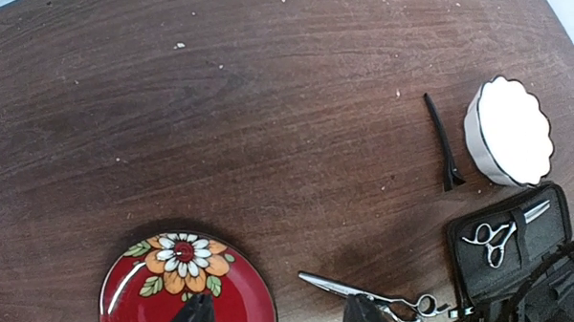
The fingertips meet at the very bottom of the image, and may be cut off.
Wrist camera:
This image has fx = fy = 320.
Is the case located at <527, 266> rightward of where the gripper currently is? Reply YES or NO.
YES
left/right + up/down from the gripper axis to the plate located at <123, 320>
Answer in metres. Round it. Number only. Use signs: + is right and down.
[-0.14, 0.16]
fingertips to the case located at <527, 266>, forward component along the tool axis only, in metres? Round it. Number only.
0.14
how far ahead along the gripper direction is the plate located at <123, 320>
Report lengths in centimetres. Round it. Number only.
9
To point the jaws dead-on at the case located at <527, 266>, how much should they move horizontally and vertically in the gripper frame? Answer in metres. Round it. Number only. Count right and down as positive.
[0.30, 0.17]
